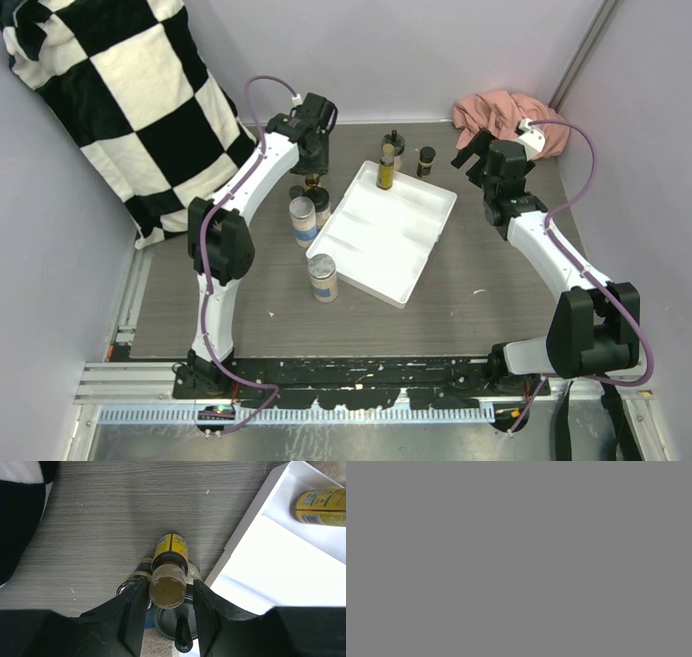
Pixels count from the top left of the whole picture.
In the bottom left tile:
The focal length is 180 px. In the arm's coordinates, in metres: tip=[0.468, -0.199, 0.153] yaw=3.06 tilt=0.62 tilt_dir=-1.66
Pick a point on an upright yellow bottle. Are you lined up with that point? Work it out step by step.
Upright yellow bottle: pixel (171, 544)
Where the gripper would land if lowered vertically: (170, 581)
Error right in the picture ≈ 0.001 m
Error up in the picture ≈ 0.022 m
Picture right, in the arm's axes = (cos(yaw), sin(yaw)) = (cos(3.06), sin(3.06)) = (-0.997, 0.082)
Picture up, in the arm's axes = (-sin(yaw), cos(yaw)) = (-0.082, -0.997)
Move = error right × picture right + error up × picture up = 0.001 × (-0.997, 0.082) + 0.022 × (-0.082, -0.997) = (-0.003, -0.022) m
New position = tip + move = (0.468, -0.199) + (-0.003, -0.022) = (0.465, -0.221) m
Length of the move = √((-0.003)² + (-0.022)²) = 0.022 m
Lined up (within 0.02 m)? 0.022 ≥ 0.02, so no
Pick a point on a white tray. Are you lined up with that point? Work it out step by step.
White tray: pixel (244, 534)
Where the gripper would land if lowered vertically: (170, 581)
Error right in the picture ≈ 0.096 m
Error up in the picture ≈ 0.030 m
Picture right, in the arm's axes = (cos(yaw), sin(yaw)) = (cos(3.06), sin(3.06)) = (-0.997, 0.082)
Picture up, in the arm's axes = (-sin(yaw), cos(yaw)) = (-0.082, -0.997)
Move = error right × picture right + error up × picture up = 0.096 × (-0.997, 0.082) + 0.030 × (-0.082, -0.997) = (-0.098, -0.022) m
New position = tip + move = (0.468, -0.199) + (-0.098, -0.022) = (0.370, -0.221) m
Length of the move = √((-0.098)² + (-0.022)²) = 0.100 m
Lined up (within 0.02 m)? 0.100 ≥ 0.02, so no
